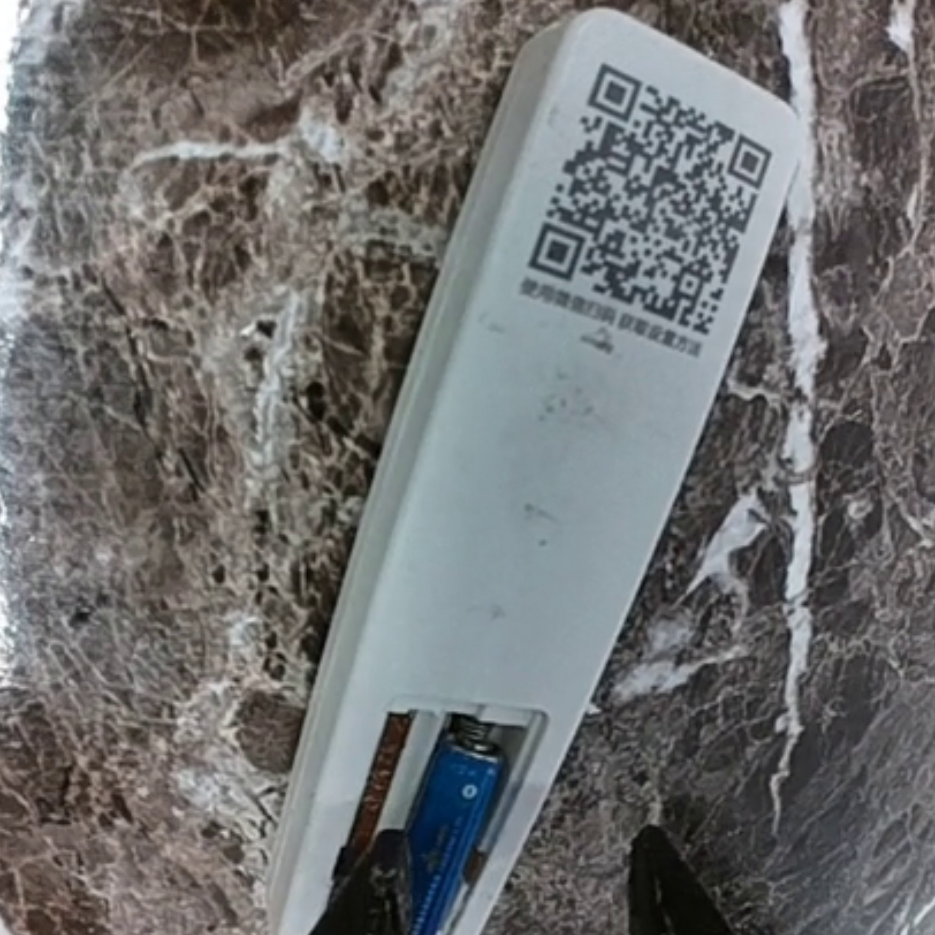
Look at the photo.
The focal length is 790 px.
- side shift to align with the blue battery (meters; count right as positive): -0.008
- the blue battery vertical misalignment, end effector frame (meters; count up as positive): +0.002
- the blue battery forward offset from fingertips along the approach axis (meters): 0.014
